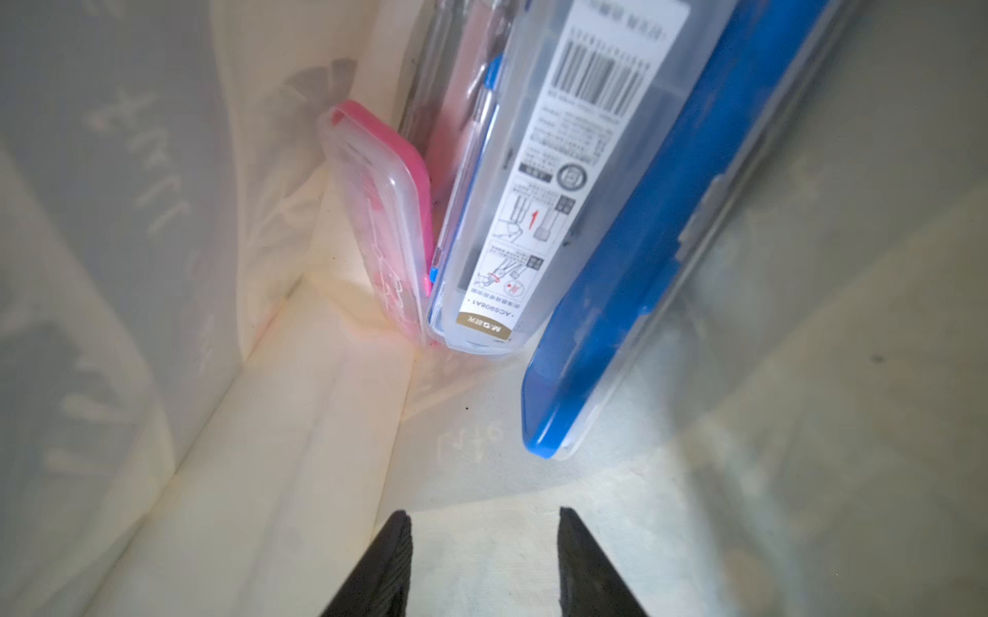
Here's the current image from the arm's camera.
Distance the end effector must still advance to draw even with the blue case at (773, 35)?
[A] 38 millimeters [B] 24 millimeters
A
How far left/right must the TCP travel to sit in line with the blue case at (773, 35)?
[A] left 68 millimeters [B] right 68 millimeters
B
to point at the pink case at (378, 165) how must the gripper move in left right and up down
[A] left 42 millimeters, up 79 millimeters [B] right 42 millimeters, up 79 millimeters [C] left 42 millimeters, down 79 millimeters [D] right 42 millimeters, down 79 millimeters
A
